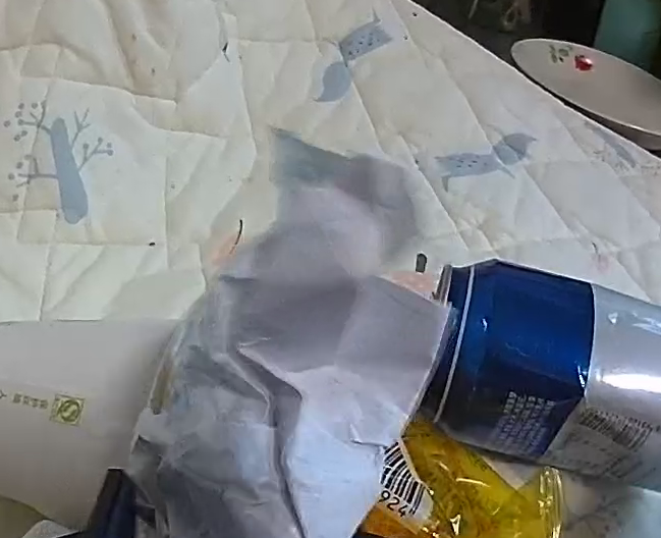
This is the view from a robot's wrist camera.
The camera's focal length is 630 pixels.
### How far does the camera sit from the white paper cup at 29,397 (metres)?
0.151

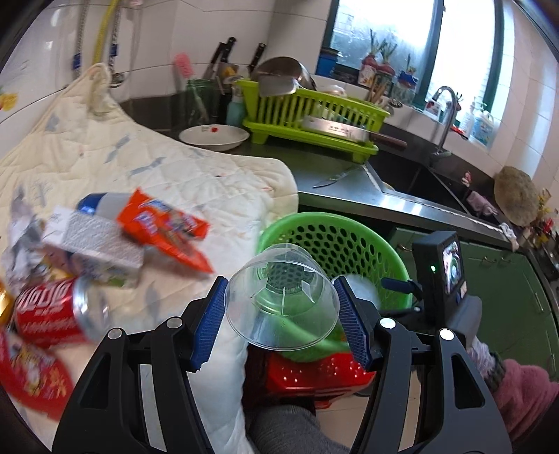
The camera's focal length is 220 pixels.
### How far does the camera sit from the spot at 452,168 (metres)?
0.824

